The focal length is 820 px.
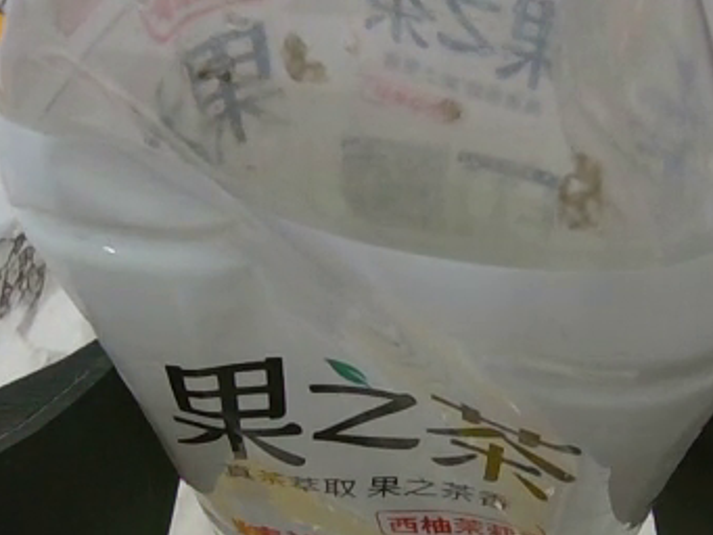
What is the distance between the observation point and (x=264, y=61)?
0.076 metres

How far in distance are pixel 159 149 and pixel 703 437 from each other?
75mm

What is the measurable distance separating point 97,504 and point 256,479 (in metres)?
0.020

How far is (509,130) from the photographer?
0.074 metres

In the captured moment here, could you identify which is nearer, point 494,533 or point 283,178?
point 283,178

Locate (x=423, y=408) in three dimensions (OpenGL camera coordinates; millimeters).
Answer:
(8, -15, -91)

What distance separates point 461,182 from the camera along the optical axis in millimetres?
75

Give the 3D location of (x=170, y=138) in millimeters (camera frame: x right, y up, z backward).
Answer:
(-17, 12, -76)

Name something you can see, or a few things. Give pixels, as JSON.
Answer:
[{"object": "clear bottle", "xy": [406, 166]}]

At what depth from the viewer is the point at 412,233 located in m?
0.076

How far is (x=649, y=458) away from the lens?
0.098 m

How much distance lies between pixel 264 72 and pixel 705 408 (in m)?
0.064

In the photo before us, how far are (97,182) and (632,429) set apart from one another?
0.203 ft

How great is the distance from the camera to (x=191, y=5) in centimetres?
7.8

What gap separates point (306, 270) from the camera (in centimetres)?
8.0

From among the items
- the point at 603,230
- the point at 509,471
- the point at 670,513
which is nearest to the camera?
the point at 603,230

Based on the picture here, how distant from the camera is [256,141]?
0.076 meters

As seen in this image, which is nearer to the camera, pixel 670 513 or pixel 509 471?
pixel 509 471
